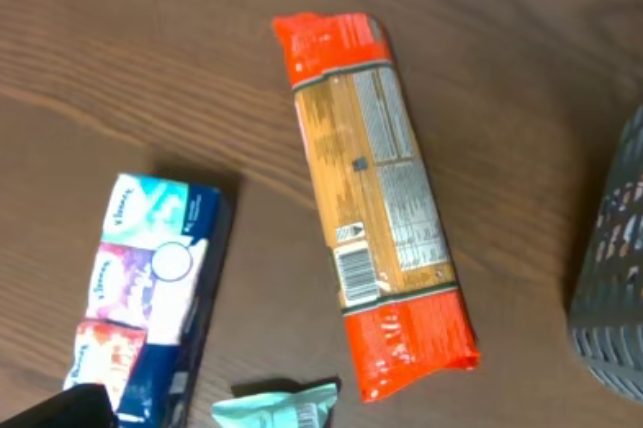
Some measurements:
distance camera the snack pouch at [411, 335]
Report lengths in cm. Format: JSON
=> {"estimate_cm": 37.4}
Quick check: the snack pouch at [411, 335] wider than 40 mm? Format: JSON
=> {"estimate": true}
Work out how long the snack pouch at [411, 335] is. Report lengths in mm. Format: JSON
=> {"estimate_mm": 286}
